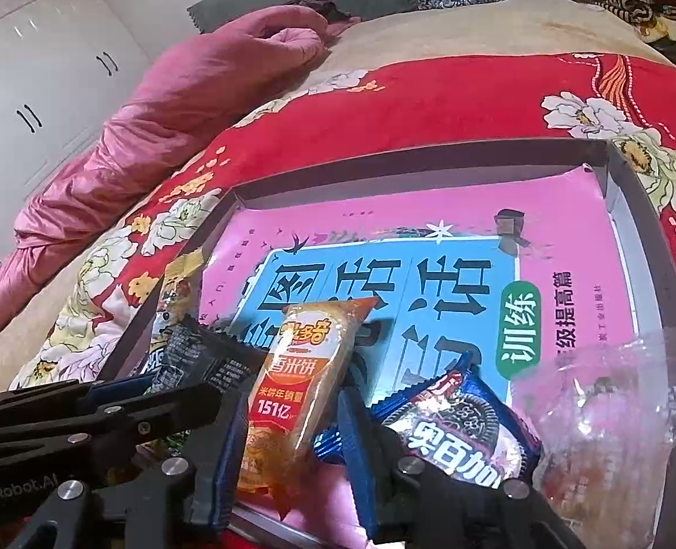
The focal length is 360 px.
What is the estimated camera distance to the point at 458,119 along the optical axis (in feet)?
0.978

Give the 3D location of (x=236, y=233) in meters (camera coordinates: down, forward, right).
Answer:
(-0.035, 0.287, -0.084)

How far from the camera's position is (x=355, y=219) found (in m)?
0.242

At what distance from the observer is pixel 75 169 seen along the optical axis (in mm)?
660

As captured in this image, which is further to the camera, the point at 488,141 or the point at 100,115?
the point at 100,115

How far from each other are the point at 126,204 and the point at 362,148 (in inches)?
21.82

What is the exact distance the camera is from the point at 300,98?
0.526 m

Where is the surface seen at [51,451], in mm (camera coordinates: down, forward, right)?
(46, 63, -76)

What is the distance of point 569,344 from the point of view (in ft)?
0.404

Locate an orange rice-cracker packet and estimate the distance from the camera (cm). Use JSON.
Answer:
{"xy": [301, 383], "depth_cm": 13.5}

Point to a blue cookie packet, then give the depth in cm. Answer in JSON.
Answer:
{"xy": [462, 424], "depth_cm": 10.1}

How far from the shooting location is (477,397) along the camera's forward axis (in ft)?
0.346

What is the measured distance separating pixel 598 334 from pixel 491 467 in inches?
3.14

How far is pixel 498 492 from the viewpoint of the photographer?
6.3 centimetres

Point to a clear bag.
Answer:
(606, 412)

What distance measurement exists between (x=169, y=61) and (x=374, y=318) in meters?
0.784

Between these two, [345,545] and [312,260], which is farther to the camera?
[312,260]

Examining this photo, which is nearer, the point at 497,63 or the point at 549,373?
the point at 549,373

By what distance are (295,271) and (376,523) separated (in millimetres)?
181

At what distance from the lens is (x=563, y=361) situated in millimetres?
120
